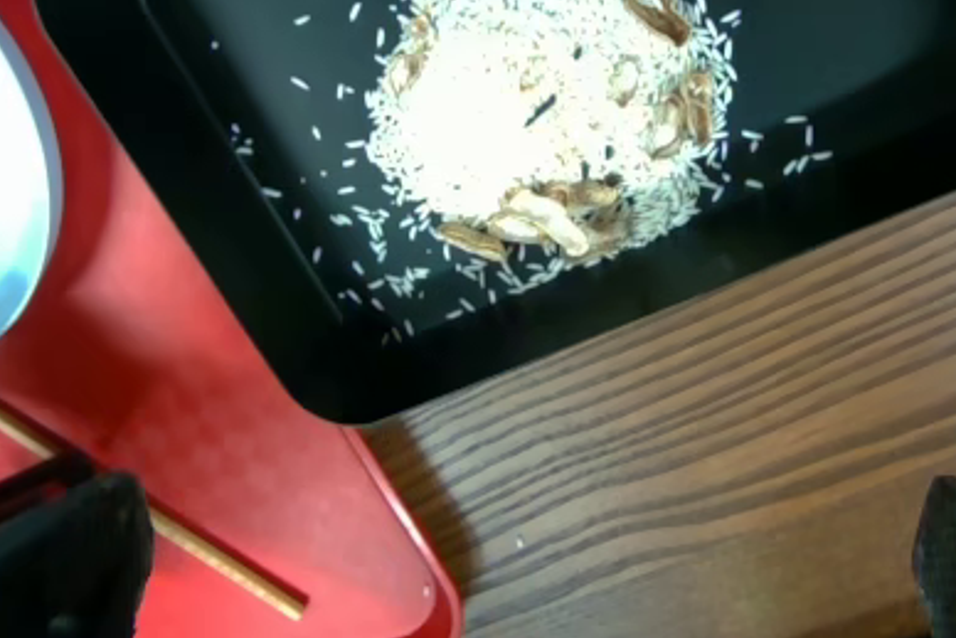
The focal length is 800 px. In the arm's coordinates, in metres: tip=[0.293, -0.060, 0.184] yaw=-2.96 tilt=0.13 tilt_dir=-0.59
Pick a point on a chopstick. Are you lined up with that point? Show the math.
Chopstick: at (198, 545)
Where the gripper would land: (585, 141)
Error right in the image ≈ -0.169 m
Error up in the image ≈ -0.195 m
Image right, in the arm's axes = (cos(yaw), sin(yaw)) = (cos(-2.96), sin(-2.96)) = (-0.984, -0.181)
Image up, in the arm's axes = (-sin(yaw), cos(yaw)) = (0.181, -0.984)
Move = error right × image right + error up × image up = -0.169 × (-0.984, -0.181) + (-0.195) × (0.181, -0.984) = (0.131, 0.222) m
Target = tip + move = (0.293, -0.060) + (0.131, 0.222) = (0.424, 0.162) m
Length of the move = √(0.131² + 0.222²) = 0.258 m
Lined up (within 0.02 m)? 0.258 ≥ 0.02, so no
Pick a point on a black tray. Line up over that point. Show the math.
Black tray: at (915, 38)
Where the gripper would land: (585, 141)
Error right in the image ≈ 0.103 m
Error up in the image ≈ 0.036 m
Image right, in the arm's axes = (cos(yaw), sin(yaw)) = (cos(-2.96), sin(-2.96)) = (-0.984, -0.181)
Image up, in the arm's axes = (-sin(yaw), cos(yaw)) = (0.181, -0.984)
Move = error right × image right + error up × image up = 0.103 × (-0.984, -0.181) + 0.036 × (0.181, -0.984) = (-0.095, -0.054) m
Target = tip + move = (0.293, -0.060) + (-0.095, -0.054) = (0.198, -0.114) m
Length of the move = √((-0.095)² + (-0.054)²) = 0.109 m
Lined up before moving (within 0.02 m)? 0.109 ≥ 0.02, so no
